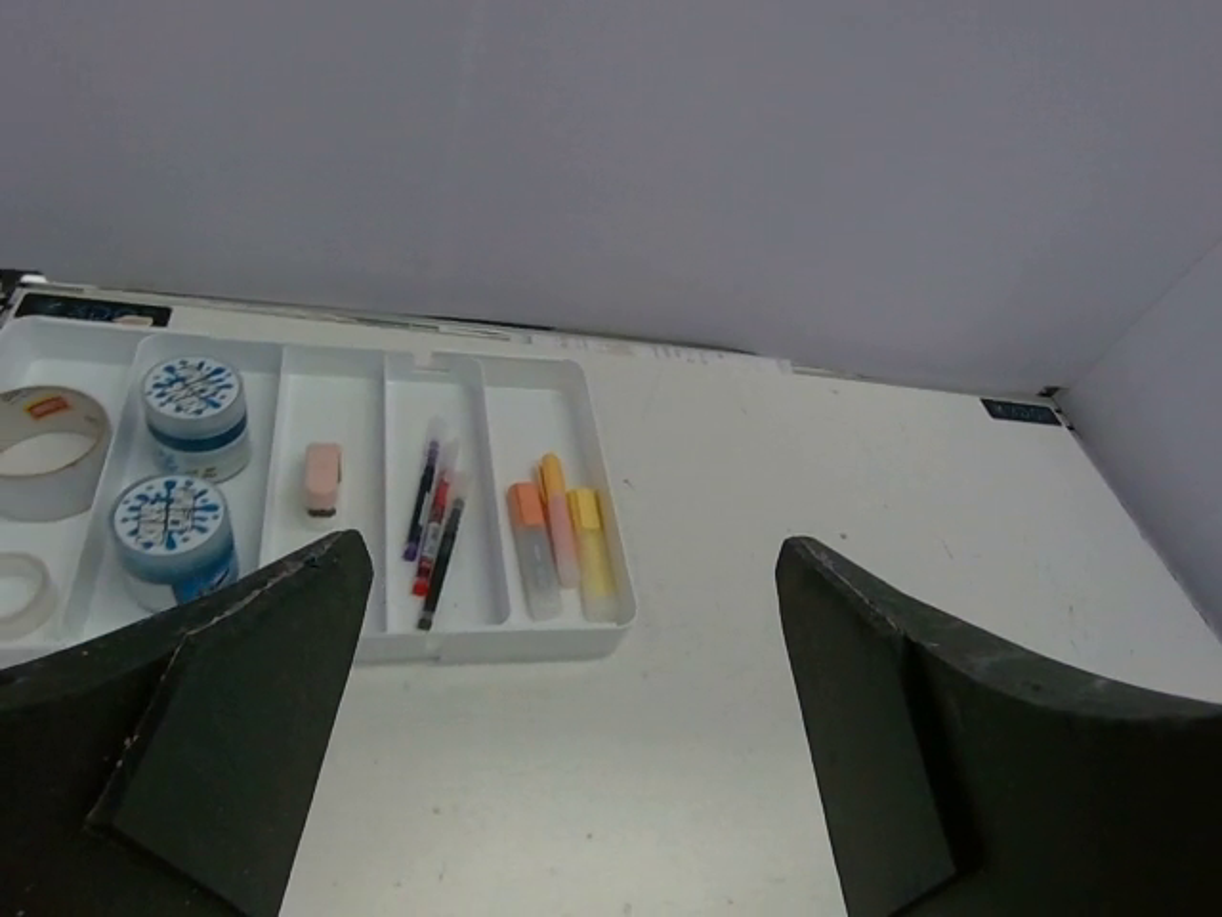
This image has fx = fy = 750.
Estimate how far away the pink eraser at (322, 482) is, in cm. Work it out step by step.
Actual size ≈ 5.4 cm
Opposite edges: (322, 444), (322, 516)
Size in the image = 516 − 444 = 72 px
Distance = focal length × actual size ÷ size in the image = 750 × 5.4 ÷ 72 = 56.3 cm
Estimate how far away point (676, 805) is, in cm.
48.5
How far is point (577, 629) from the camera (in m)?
0.50
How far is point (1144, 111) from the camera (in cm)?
67.5
